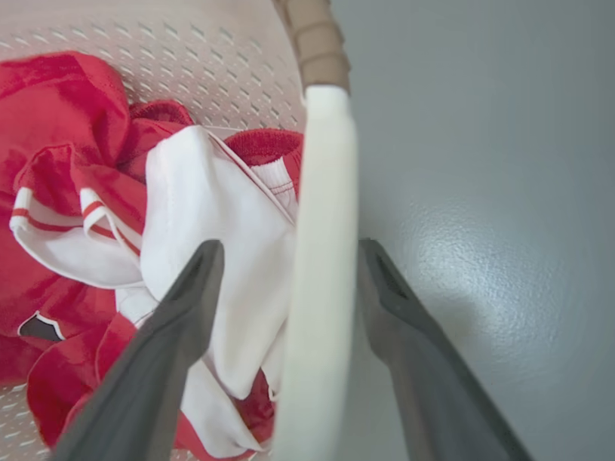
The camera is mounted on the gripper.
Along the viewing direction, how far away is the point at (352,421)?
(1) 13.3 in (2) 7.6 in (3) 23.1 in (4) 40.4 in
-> (2)
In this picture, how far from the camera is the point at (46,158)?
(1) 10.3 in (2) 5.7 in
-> (2)
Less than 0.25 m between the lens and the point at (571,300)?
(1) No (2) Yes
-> (2)
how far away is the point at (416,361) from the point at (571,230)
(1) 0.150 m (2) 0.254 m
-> (1)
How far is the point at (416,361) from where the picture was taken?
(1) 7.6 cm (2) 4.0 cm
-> (1)
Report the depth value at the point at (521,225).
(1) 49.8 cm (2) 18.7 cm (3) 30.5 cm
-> (2)
